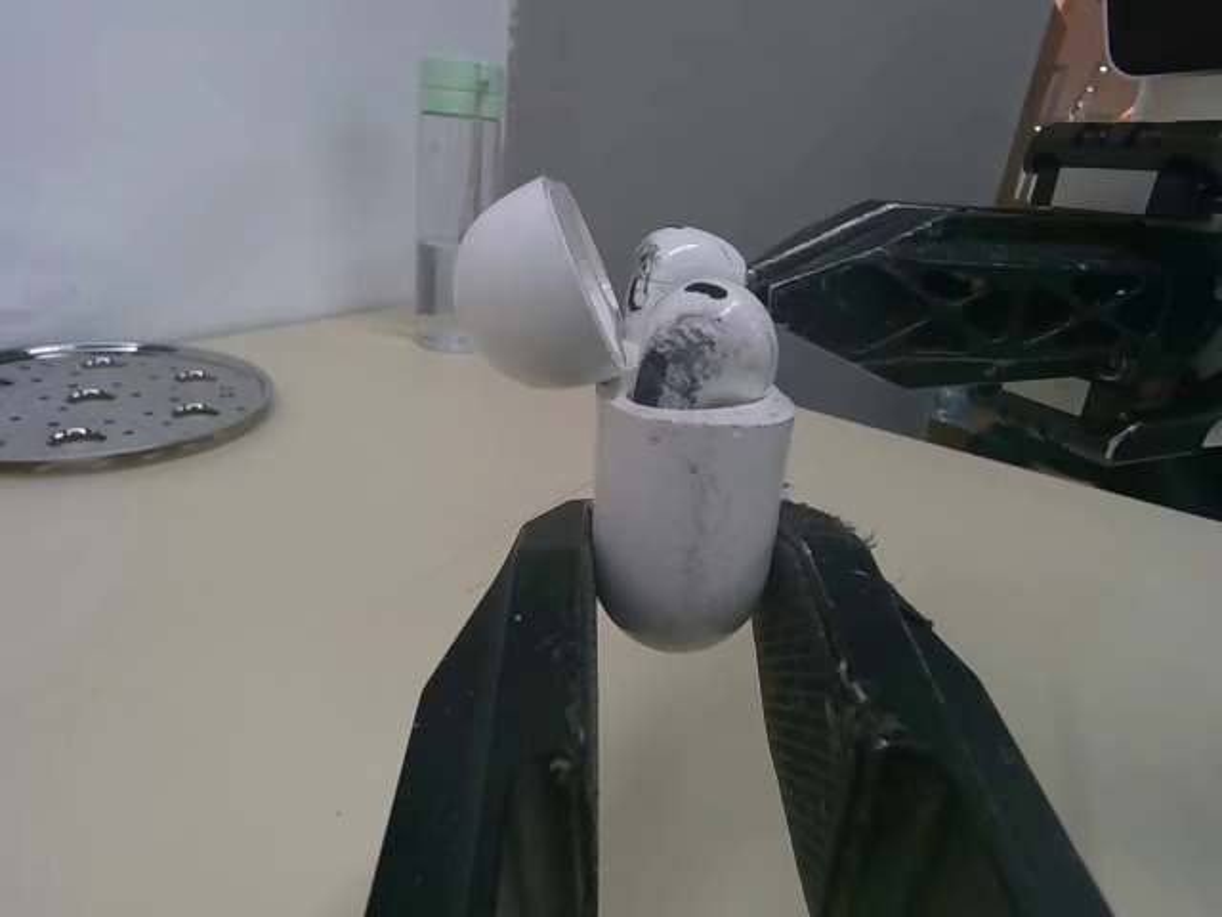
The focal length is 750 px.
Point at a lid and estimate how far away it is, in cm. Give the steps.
Pixel: (539, 283)
Edge pixels: (492, 204), (572, 386)
Size in the image = sqrt((572 - 492)**2 + (386 - 204)**2) = 199 px
True size ~ 2.1 cm
Distance from the camera = focal length * true size / size in the image = 750 * 2.1 / 199 = 7.9 cm
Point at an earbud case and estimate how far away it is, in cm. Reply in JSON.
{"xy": [690, 516], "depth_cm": 7.4}
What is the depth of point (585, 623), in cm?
6.9
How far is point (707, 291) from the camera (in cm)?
7.8
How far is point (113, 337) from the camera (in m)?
0.60
